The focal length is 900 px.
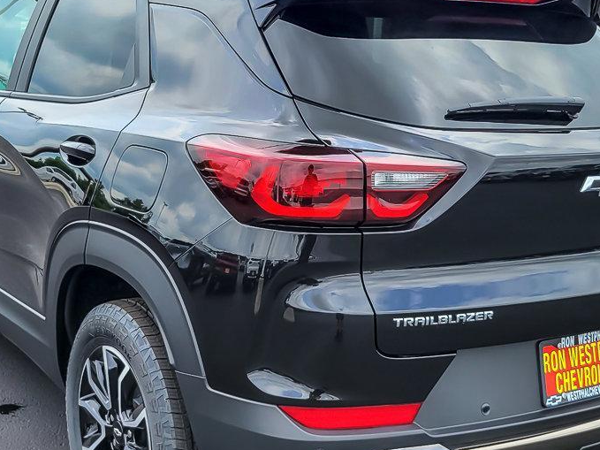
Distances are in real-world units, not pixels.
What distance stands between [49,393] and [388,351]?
221cm

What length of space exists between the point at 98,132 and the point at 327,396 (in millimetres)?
1147

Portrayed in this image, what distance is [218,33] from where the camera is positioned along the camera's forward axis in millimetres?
2539

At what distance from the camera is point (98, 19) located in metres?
3.12

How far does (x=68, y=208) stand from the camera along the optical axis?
9.26 ft

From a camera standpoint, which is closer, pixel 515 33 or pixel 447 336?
pixel 447 336

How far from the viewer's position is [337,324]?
83.6 inches

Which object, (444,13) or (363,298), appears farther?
(444,13)

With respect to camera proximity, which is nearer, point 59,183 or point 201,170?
point 201,170

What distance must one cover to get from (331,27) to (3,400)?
91.4 inches

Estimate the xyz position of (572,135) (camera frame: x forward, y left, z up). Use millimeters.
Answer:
(2459, -741, 242)

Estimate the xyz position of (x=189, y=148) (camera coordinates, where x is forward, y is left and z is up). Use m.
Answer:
(2.35, 0.29, 0.20)

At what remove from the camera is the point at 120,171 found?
260 centimetres

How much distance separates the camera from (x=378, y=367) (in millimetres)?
2157

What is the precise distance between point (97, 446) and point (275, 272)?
3.63 ft

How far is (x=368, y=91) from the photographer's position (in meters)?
2.34

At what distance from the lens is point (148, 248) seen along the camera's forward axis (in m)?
2.43

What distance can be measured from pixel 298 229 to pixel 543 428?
0.85m

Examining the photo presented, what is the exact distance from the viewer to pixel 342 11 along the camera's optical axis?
2.44m

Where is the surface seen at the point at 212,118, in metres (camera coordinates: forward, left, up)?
(2.41, 0.23, 0.29)

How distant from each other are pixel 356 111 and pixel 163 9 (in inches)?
33.2
